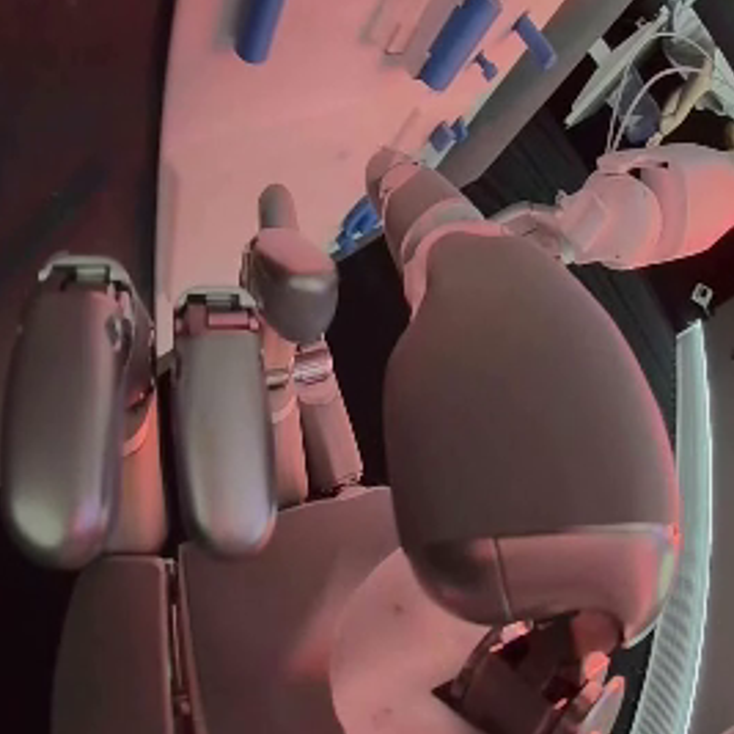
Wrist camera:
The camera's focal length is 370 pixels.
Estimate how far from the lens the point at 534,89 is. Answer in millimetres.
Around 513 millimetres.
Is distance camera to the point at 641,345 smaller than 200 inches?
Yes.
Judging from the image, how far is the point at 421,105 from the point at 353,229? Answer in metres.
Around 0.148 metres.
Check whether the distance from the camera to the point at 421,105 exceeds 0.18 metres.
Yes.
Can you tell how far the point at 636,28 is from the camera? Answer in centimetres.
Around 104.4 centimetres.
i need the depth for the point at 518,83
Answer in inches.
Around 16.8 inches.
